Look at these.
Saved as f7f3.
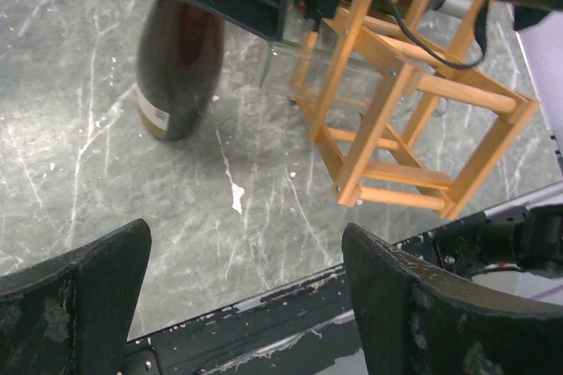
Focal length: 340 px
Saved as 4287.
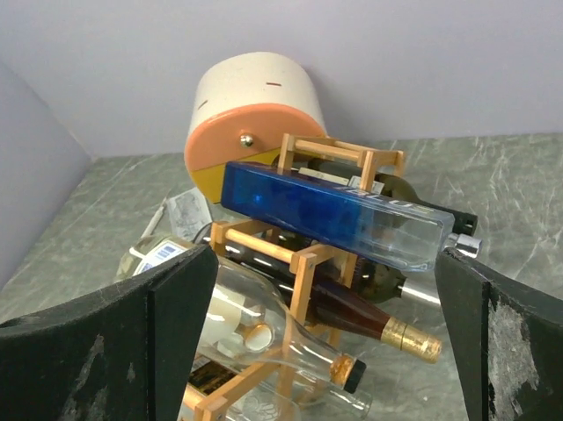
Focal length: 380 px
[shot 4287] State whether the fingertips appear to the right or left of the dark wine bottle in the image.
Left.

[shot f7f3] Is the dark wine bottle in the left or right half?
Left.

